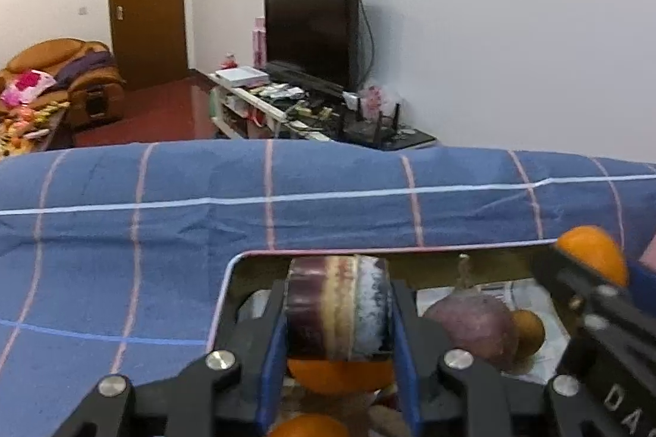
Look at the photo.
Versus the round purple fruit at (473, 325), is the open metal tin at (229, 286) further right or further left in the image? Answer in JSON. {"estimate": "left"}
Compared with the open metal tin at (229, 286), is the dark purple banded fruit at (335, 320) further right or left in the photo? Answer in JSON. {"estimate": "right"}
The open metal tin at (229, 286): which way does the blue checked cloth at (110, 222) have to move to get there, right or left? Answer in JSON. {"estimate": "right"}
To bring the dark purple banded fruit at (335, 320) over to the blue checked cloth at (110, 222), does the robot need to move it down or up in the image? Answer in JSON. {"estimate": "up"}
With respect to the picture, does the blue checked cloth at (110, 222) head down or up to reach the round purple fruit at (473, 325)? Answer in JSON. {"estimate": "down"}
